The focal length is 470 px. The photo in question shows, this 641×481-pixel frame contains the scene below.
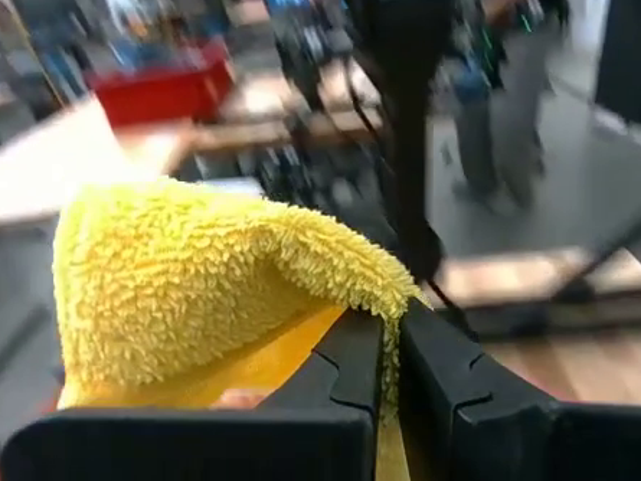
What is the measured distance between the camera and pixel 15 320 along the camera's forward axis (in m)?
2.396

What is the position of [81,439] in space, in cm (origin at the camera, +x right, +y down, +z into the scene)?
(-1.8, 1.5, 3.5)

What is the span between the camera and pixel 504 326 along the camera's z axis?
56.2 cm

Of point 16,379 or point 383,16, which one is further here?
point 16,379

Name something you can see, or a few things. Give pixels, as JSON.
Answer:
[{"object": "yellow microfiber towel", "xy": [190, 284]}]

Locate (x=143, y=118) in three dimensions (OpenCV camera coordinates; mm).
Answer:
(-671, -464, 1802)

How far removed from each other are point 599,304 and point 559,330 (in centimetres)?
7.1

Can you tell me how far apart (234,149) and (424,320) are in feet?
4.937

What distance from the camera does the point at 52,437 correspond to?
3.5 centimetres

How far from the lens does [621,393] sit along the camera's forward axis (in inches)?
19.08

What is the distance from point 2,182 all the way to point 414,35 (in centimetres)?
158.3

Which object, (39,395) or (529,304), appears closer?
(529,304)

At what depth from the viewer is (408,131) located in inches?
16.64

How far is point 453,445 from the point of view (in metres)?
0.060

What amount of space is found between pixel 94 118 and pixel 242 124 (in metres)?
0.907

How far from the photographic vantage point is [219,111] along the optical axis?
184.3cm

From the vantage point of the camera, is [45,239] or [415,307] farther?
[45,239]

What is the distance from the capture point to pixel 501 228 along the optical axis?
2.408m
